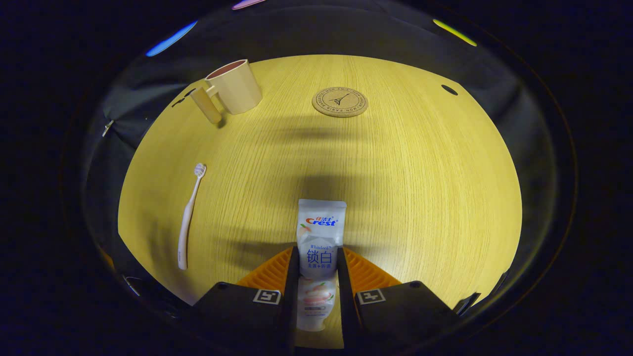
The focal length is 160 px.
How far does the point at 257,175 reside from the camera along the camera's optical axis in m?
0.183

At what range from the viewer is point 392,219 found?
151mm

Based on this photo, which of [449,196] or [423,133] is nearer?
[449,196]

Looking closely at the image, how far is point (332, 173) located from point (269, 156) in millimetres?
83

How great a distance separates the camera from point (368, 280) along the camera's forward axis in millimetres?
83

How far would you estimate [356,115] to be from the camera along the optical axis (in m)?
0.212

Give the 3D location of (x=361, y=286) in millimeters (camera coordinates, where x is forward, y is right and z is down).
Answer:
(77, 28, 74)

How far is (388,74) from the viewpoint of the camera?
0.267 meters

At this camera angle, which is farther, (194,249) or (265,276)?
(194,249)

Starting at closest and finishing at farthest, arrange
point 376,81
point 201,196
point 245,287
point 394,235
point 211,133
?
point 245,287 → point 394,235 → point 201,196 → point 211,133 → point 376,81

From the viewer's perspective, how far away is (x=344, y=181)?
17.3 cm

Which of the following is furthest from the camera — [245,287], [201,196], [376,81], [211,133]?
[376,81]

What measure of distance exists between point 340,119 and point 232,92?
0.602 feet

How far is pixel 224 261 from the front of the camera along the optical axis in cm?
14.3

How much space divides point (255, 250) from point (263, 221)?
0.039 metres

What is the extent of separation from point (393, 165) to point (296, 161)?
11.7cm

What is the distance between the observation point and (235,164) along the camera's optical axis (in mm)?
192

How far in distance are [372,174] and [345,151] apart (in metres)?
0.046

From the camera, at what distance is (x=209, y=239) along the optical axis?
0.154 meters

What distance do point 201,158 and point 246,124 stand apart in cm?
9.7

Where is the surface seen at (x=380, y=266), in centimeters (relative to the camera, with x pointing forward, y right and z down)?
(13.4, 6.5, 9.8)

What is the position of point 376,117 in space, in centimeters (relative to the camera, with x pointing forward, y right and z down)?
(20.8, 8.8, -10.9)

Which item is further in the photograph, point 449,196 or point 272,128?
point 272,128
